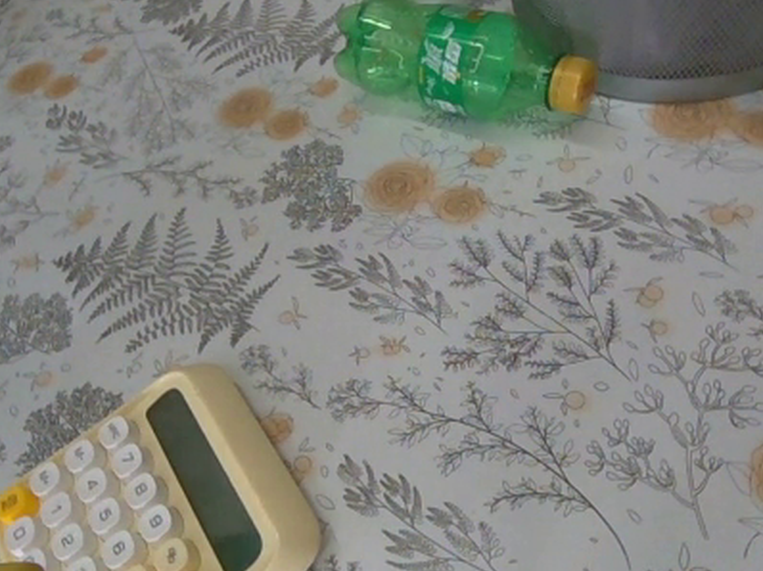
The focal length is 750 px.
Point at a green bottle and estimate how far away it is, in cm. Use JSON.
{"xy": [459, 60], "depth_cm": 41.8}
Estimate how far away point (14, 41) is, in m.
0.640
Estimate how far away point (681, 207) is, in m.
0.392
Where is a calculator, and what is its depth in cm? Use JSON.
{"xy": [169, 522], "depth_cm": 32.2}
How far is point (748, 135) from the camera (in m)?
0.410
